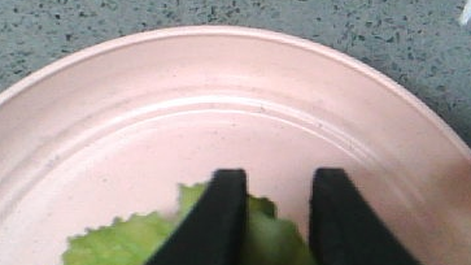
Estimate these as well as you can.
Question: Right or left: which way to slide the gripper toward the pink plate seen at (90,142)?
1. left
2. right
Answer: 1

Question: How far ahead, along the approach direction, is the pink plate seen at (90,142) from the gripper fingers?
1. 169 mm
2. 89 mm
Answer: 2

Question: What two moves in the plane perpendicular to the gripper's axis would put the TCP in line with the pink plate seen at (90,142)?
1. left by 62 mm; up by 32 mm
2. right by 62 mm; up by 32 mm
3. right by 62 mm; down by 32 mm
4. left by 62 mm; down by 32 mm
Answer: 4

